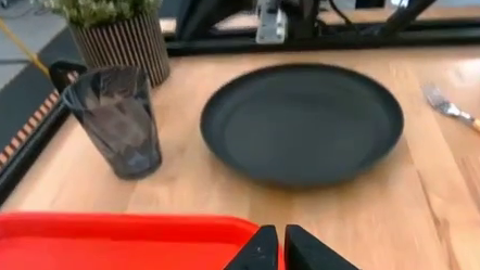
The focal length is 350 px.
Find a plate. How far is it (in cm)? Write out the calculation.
Position in the image: (302, 123)
Edge pixels: (201, 125), (403, 125)
Size in the image = 403 - 201 = 202 px
Actual size ~ 24.6 cm
Distance from the camera = focal length * actual size / size in the image = 350 * 24.6 / 202 = 42.6 cm
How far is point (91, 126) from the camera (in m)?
0.366
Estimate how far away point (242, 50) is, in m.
0.639
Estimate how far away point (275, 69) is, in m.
0.529
